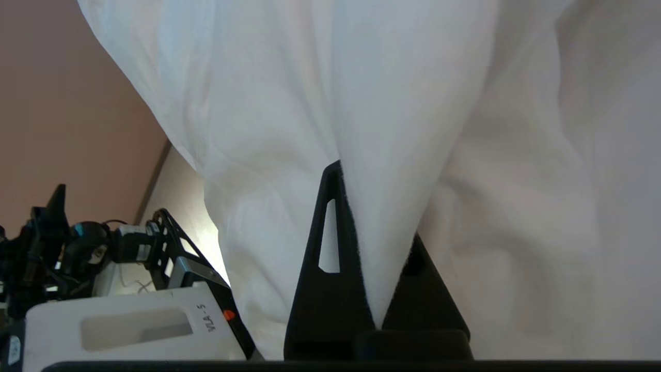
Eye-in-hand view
further back: the spot at pixel (182, 51) or the spot at pixel (157, 238) = spot at pixel (157, 238)
which farther the spot at pixel (88, 268) vs the spot at pixel (157, 25) = spot at pixel (88, 268)
the spot at pixel (172, 227) depth from viewpoint (m) = 0.756
